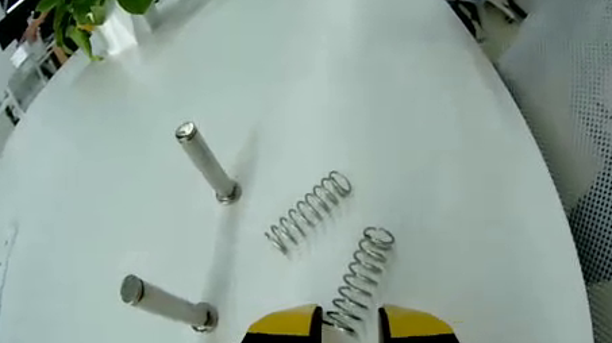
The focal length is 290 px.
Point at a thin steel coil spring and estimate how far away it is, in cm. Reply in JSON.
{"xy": [360, 276], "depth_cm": 13.5}
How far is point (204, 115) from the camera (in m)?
0.22
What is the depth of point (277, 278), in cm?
13.8
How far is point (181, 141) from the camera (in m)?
0.12
